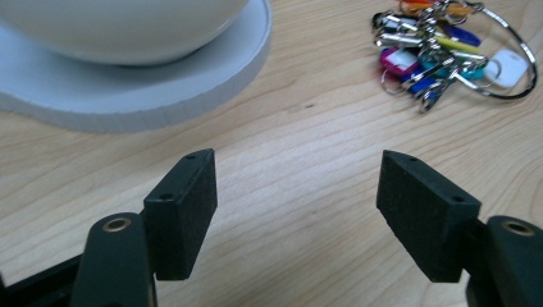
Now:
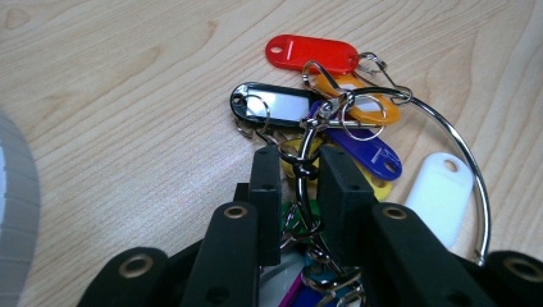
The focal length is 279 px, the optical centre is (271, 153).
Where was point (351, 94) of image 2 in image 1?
[446, 1]
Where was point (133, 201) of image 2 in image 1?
[316, 36]
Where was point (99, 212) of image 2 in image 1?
[299, 37]
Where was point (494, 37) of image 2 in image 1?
out of view
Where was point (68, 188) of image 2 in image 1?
[282, 25]
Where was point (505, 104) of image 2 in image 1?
out of view
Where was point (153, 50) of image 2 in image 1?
out of view
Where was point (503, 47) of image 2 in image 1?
out of view
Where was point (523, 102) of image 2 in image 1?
out of view
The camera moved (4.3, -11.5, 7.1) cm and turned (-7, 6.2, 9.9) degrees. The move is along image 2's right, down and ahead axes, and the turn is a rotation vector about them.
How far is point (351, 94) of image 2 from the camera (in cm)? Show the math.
Match in image 1: (446, 1)
Lens distortion: small
With the camera's turn undone = (446, 1) rotated by (7, -6.2, -9.9) degrees = (387, -63)
Parallax in y = -63 - 94 = -157 px
Pixels from centre = -63 - 153 = -216 px
Depth = (focal length * move down - pixels from centre * move ahead) / parallax = (279 * (-11.5) - (-216) * 7.1) / (-157) = (-3208.5 - (-1533.6)) / (-157) = -1674.9 / (-157) = 10.7 cm
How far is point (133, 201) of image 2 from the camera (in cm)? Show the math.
Match in image 1: (316, 36)
Lens distortion: small
With the camera's turn undone = (316, 36) rotated by (7, -6.2, -9.9) degrees = (263, -9)
Parallax in y = -9 - 201 = -210 px
Pixels from centre = -9 - 153 = -162 px
Depth = (focal length * move down - pixels from centre * move ahead) / parallax = (279 * (-11.5) - (-162) * 7.1) / (-210) = (-3208.5 - (-1150.2)) / (-210) = -2058.3 / (-210) = 9.8 cm
